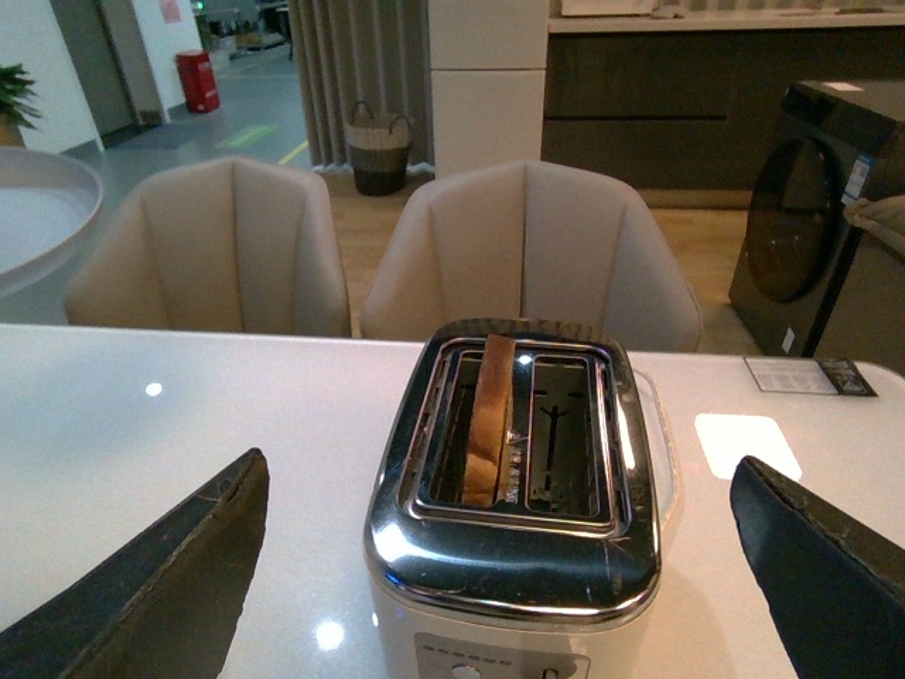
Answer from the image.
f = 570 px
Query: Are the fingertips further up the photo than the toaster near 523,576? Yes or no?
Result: Yes
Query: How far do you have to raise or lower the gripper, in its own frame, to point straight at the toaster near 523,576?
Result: Down by 152 millimeters
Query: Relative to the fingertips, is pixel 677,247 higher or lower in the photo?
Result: Higher
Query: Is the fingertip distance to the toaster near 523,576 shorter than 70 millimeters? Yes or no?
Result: No
